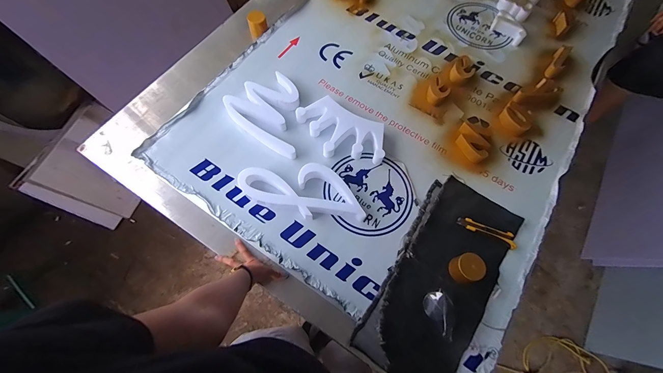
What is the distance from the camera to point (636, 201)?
60.23 inches

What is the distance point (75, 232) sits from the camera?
153.2 cm

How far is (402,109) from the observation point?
910 millimetres

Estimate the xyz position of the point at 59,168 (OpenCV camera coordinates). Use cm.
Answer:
(-128.8, -8.3, 135.5)

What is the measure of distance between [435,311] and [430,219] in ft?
0.738

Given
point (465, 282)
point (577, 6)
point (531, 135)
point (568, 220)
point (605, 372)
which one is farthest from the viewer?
point (568, 220)

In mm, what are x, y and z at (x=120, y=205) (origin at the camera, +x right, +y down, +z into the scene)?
(-1138, 100, 1541)

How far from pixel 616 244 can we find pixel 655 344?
50.2cm

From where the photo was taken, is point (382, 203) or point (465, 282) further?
point (382, 203)

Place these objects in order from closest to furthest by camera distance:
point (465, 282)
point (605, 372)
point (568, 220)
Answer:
1. point (465, 282)
2. point (605, 372)
3. point (568, 220)

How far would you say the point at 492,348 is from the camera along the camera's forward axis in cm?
64.7

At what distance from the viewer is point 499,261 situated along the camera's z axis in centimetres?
71.7

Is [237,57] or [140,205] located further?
[140,205]

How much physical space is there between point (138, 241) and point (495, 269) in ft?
5.639

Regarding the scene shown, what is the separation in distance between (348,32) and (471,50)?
444 millimetres

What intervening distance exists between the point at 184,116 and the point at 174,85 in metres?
0.166

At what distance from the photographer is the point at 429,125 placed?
2.920 ft

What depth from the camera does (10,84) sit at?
46.55 inches

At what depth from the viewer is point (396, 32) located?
40.80 inches

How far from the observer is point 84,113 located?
1397 mm

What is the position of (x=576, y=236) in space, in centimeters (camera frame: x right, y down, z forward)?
(132.3, 27.1, 154.5)

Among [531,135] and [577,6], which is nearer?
[531,135]

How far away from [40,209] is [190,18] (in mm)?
1331
